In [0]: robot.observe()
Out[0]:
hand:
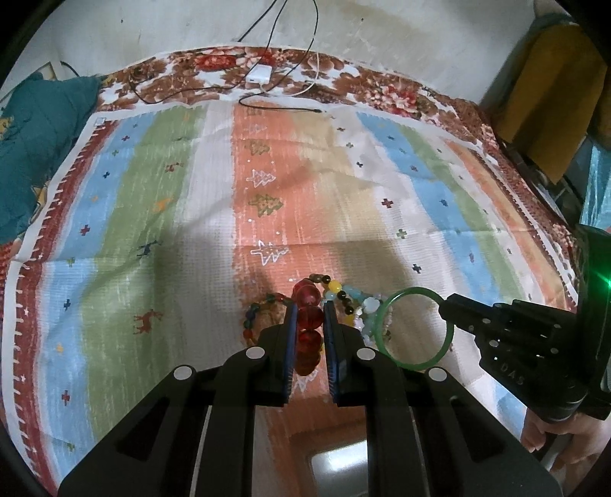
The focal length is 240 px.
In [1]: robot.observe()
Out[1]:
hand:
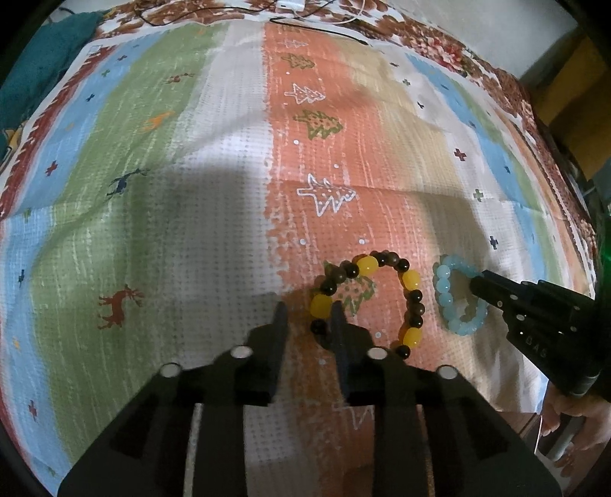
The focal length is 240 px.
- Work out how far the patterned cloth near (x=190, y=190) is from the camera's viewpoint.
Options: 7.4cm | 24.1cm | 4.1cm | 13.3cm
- 13.3cm
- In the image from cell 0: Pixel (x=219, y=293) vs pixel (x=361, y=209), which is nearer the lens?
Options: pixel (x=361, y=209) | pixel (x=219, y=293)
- pixel (x=219, y=293)
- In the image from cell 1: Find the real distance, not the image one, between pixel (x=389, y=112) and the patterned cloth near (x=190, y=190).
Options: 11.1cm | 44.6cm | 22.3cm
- 22.3cm
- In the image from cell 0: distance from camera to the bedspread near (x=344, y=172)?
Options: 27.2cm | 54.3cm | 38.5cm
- 38.5cm
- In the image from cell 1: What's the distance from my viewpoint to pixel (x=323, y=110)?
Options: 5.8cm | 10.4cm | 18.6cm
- 18.6cm
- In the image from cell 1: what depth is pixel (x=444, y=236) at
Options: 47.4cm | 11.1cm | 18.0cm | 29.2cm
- 18.0cm
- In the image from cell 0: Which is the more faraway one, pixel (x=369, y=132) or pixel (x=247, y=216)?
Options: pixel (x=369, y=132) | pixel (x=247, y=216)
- pixel (x=369, y=132)
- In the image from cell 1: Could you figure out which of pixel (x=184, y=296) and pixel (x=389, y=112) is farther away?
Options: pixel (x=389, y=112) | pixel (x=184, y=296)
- pixel (x=389, y=112)
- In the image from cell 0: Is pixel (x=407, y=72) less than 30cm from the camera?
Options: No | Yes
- No
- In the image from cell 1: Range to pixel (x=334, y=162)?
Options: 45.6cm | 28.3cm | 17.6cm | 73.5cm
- 17.6cm
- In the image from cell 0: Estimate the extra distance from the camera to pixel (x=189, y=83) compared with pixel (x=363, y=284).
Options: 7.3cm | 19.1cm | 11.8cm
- 19.1cm
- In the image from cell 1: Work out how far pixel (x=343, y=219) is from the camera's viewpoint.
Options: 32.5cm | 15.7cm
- 15.7cm
